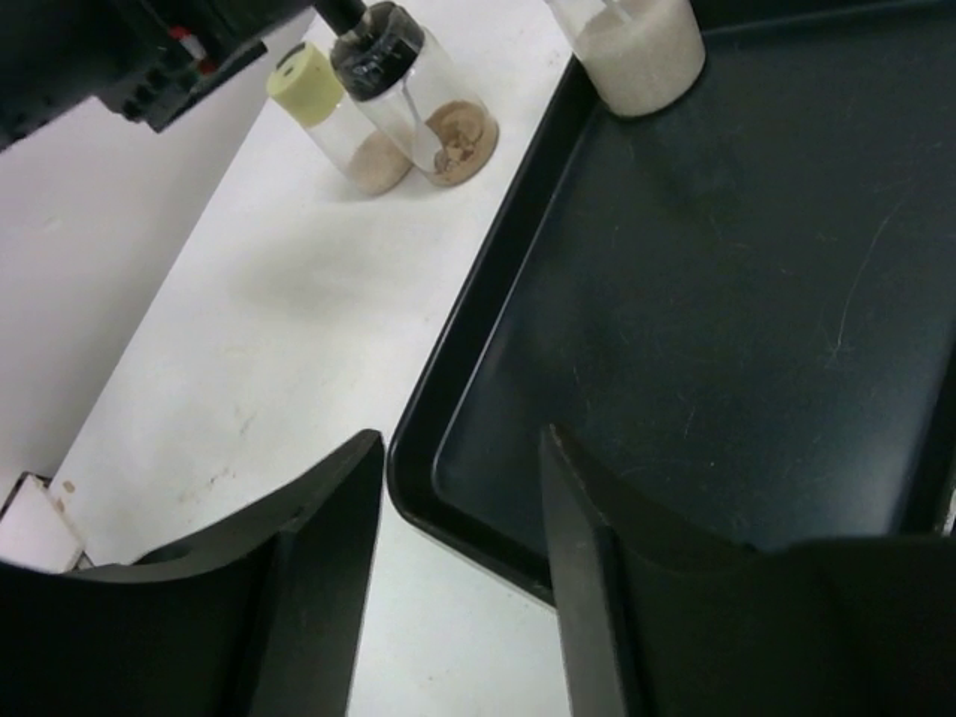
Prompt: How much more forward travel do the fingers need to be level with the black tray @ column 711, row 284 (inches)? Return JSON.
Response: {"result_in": 5.0}

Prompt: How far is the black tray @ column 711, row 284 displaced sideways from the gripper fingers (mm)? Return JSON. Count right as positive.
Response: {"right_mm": 117}

